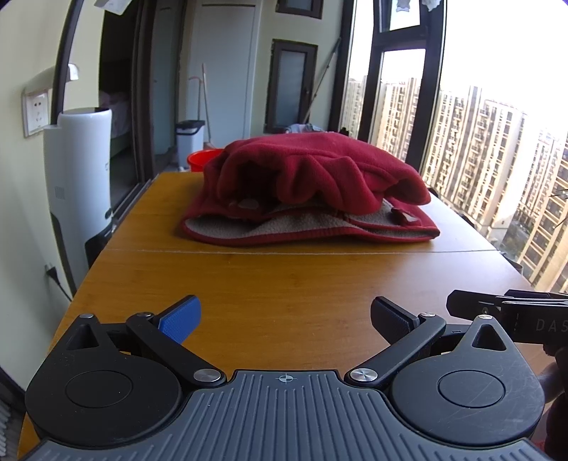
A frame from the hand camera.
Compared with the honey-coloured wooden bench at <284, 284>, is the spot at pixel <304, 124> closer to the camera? no
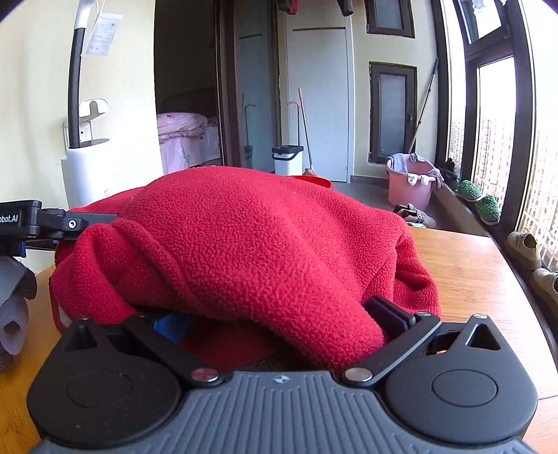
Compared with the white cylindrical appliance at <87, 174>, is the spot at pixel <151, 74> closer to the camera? no
